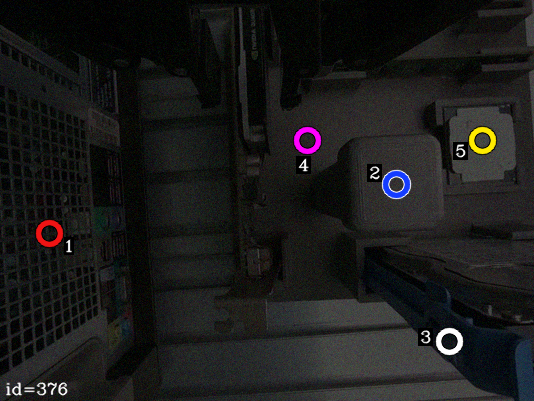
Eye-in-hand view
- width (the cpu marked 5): 45 millimeters
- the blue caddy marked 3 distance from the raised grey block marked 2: 50 millimeters
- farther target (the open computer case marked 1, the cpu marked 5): the cpu
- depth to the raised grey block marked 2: 95 millimeters
